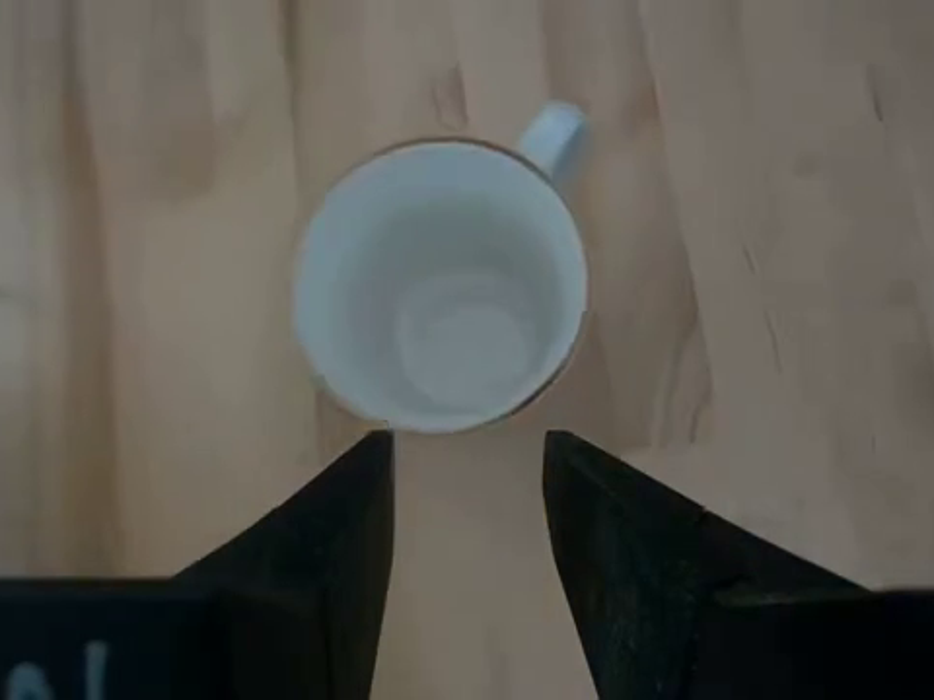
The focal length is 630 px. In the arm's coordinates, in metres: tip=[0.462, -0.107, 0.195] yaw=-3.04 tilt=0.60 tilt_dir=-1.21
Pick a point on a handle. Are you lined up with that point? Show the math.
Handle: at (555, 137)
Going straight down, the gripper lands at: (519, 488)
Gap right in the picture: about 0.021 m
Gap up in the picture: about 0.116 m
Picture right, in the arm's axes = (cos(yaw), sin(yaw)) = (cos(-3.04), sin(-3.04)) = (-0.995, -0.101)
Picture up, in the arm's axes = (-sin(yaw), cos(yaw)) = (0.101, -0.995)
Move = gap right * picture right + gap up * picture up = 0.021 * (-0.995, -0.101) + 0.116 * (0.101, -0.995) = (-0.009, -0.118) m
New position = tip + move = (0.462, -0.107) + (-0.009, -0.118) = (0.453, -0.225) m
Length of the move = sqrt((-0.009)^2 + (-0.118)^2) = 0.118 m
Lined up (within 0.02 m)? 0.118 >= 0.02, so no
